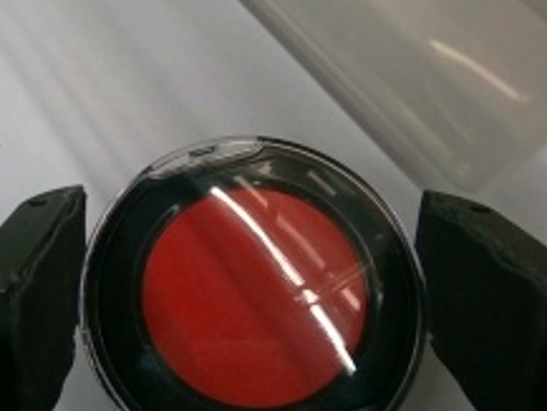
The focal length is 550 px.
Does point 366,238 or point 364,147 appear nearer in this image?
point 366,238

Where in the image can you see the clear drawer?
[447,21]

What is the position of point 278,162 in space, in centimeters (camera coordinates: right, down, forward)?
(0.1, -0.7, 9.4)

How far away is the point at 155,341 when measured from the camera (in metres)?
0.08

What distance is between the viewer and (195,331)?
3.27 inches

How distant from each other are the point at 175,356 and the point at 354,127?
83 mm

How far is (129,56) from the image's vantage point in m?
0.14

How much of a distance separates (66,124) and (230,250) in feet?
0.23

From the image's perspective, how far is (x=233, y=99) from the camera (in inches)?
5.63

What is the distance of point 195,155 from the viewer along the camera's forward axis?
0.09m

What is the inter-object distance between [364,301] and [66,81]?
0.10m

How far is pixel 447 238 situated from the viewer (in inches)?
3.62

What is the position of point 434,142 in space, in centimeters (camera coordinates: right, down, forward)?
(4.0, -1.6, 14.6)

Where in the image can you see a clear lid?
(255, 301)

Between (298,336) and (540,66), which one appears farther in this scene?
(540,66)

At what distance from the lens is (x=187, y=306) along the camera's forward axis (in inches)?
3.32

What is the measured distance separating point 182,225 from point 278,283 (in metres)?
0.02

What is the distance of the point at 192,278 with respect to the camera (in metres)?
0.09

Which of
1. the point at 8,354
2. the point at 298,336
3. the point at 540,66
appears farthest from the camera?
the point at 540,66
